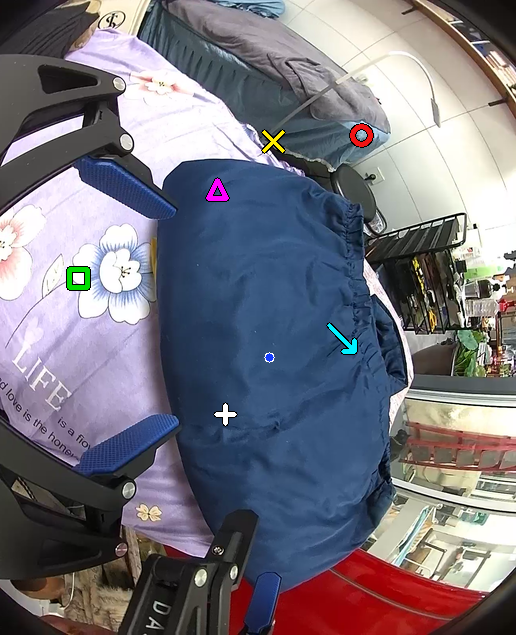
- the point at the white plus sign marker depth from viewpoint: 0.182 m.
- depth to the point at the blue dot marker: 0.200 m.
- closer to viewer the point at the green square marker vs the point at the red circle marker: The point at the green square marker.
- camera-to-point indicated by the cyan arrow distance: 0.254 m.
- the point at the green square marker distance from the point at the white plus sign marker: 0.252 m.
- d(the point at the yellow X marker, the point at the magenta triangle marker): 0.829 m.
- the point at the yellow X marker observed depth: 0.791 m.
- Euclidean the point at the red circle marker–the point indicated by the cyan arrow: 0.830 m.
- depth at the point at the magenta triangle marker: 0.217 m.
